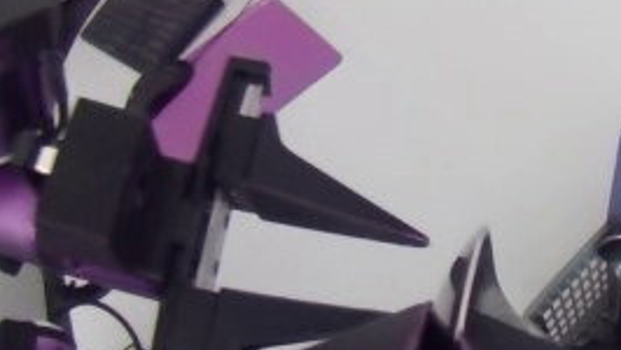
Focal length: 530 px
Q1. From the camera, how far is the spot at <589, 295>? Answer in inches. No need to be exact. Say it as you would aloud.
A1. Ten inches.

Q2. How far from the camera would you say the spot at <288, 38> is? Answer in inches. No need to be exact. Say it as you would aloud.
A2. Twenty-six inches.

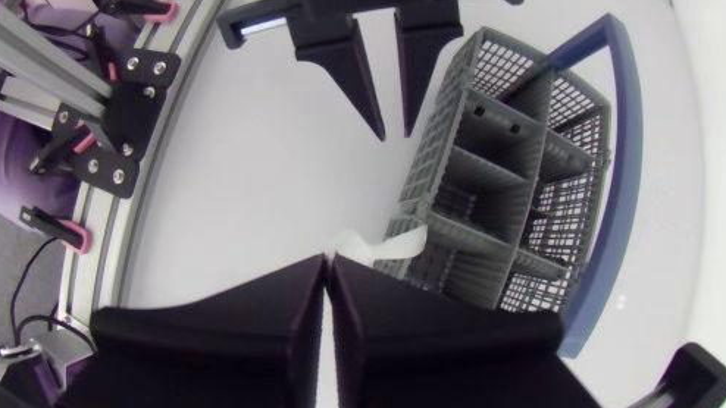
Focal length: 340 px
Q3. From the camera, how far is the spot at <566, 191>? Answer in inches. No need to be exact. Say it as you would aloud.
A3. Eleven inches.

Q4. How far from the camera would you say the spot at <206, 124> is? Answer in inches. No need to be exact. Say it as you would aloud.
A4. Thirteen inches.

